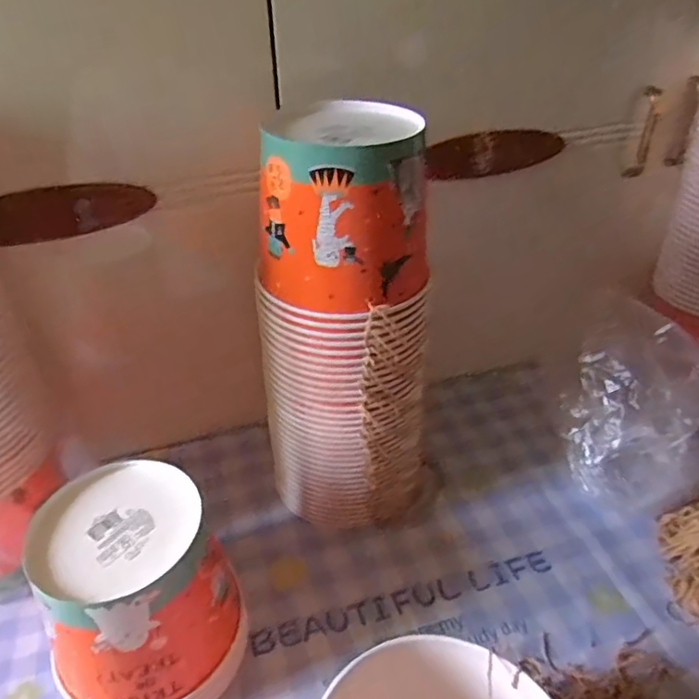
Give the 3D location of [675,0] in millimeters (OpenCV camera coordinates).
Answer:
(416, -447, 747)

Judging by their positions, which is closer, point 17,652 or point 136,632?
point 136,632

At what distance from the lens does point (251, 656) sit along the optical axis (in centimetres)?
52.0

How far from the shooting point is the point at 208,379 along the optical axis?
97.8 cm

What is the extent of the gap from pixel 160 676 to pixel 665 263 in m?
0.816

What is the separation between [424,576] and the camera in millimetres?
597

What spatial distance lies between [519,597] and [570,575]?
6.5 cm

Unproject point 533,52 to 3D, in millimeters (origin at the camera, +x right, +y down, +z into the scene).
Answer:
(335, -542, 1052)

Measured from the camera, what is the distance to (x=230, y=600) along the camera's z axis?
1.630 feet

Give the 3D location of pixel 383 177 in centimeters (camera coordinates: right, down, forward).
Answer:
(2.5, -12.8, 42.9)

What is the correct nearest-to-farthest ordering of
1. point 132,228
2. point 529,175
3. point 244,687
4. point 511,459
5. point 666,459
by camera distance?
point 244,687
point 666,459
point 511,459
point 132,228
point 529,175

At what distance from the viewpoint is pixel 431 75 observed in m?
1.244

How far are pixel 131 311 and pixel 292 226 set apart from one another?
1.919 feet

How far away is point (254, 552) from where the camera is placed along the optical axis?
25.09 inches

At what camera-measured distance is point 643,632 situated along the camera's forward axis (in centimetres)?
54.7

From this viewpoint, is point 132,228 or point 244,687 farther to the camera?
point 132,228

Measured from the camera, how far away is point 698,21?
2.368ft

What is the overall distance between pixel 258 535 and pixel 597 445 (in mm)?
380

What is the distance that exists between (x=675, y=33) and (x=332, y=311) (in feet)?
2.125

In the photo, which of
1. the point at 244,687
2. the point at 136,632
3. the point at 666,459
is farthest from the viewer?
the point at 666,459

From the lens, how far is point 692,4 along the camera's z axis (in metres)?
0.718

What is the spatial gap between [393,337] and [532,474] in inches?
13.86

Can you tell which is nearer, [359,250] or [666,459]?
[359,250]
